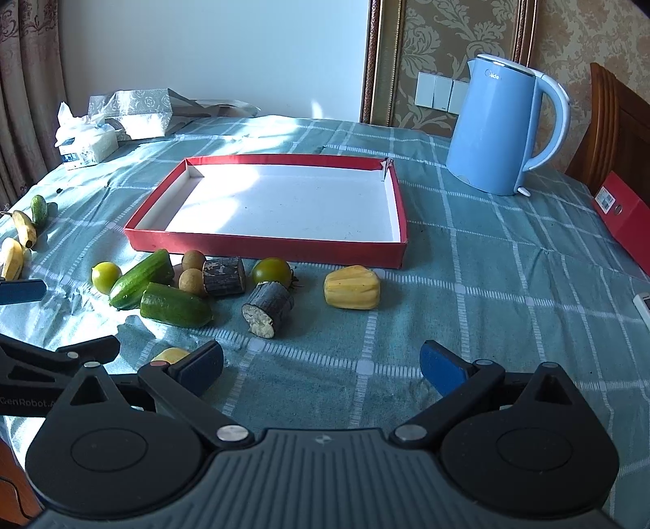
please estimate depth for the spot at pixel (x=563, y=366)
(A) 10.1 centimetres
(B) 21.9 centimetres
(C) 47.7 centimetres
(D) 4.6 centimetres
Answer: B
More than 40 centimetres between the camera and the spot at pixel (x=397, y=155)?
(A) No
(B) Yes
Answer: B
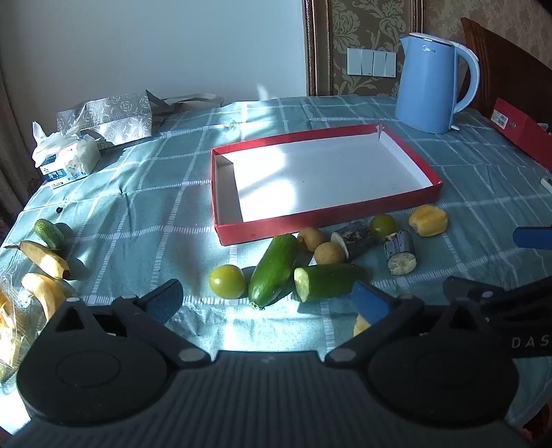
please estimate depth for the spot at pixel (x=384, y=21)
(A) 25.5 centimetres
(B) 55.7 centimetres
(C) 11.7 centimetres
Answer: B
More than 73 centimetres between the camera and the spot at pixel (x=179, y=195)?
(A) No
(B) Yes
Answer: A
